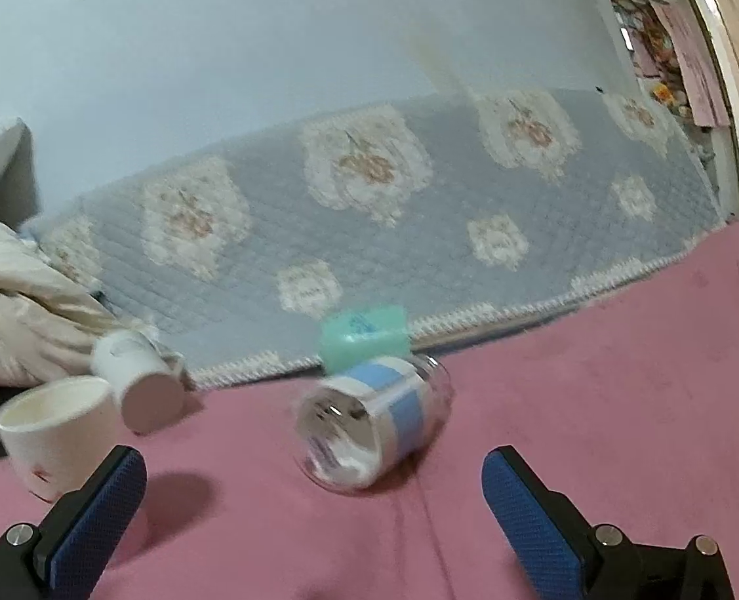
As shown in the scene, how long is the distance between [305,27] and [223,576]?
0.815 meters

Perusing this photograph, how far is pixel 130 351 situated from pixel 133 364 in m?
0.029

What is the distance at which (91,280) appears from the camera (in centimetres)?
58.8

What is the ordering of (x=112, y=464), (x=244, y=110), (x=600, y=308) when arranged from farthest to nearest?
1. (x=244, y=110)
2. (x=600, y=308)
3. (x=112, y=464)

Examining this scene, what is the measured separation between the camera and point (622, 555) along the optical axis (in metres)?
0.058

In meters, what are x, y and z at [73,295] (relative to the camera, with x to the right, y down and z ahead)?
(-0.394, -0.014, 0.435)

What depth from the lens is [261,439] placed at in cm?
32.5

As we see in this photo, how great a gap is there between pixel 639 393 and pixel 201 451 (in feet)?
1.193

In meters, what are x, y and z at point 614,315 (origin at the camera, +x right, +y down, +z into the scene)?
(0.311, 0.013, 0.441)

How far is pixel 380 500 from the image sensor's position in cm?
25.2

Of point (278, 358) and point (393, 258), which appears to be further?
point (393, 258)

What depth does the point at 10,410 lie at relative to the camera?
0.165 meters

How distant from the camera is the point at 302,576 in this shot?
0.179m

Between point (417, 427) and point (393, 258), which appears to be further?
point (393, 258)

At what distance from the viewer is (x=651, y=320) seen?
1.257ft

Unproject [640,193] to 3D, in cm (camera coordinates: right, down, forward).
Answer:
(48.3, -19.3, 57.5)

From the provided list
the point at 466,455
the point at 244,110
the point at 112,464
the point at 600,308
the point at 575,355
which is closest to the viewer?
the point at 112,464

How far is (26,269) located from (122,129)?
398mm

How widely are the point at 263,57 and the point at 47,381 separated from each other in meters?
0.650

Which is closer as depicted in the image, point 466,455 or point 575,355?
point 466,455

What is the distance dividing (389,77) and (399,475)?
0.660 m

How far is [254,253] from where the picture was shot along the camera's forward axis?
58.9 centimetres

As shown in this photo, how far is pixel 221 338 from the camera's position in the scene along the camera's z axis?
554mm
